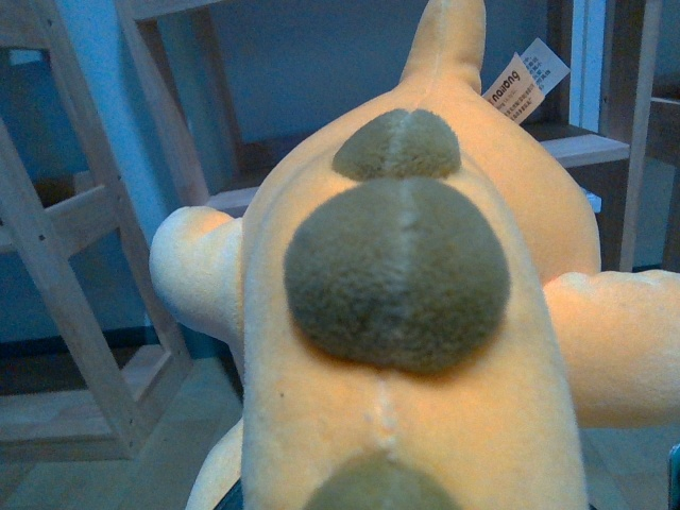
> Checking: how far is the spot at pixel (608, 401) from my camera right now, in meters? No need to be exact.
0.10 m.
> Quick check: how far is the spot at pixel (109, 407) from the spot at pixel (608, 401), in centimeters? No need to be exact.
91 cm.
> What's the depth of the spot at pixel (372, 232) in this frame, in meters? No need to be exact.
0.06 m.
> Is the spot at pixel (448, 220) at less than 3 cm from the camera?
No.
